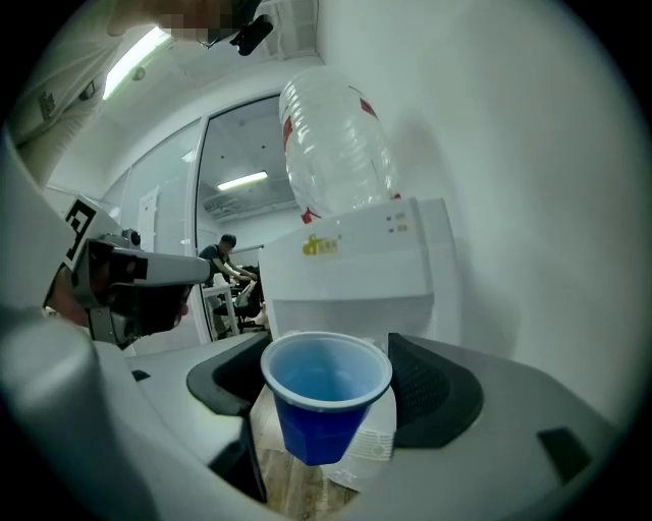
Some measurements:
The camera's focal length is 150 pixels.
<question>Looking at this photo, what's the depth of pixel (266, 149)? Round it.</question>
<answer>10 ft</answer>
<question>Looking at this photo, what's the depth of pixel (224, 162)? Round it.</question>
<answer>10 ft</answer>
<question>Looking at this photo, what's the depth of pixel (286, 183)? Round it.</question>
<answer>13 ft</answer>
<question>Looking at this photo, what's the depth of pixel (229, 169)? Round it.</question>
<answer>11 ft</answer>
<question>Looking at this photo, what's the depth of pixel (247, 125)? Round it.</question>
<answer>8 ft</answer>
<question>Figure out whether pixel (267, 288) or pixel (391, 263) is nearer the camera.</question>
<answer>pixel (391, 263)</answer>
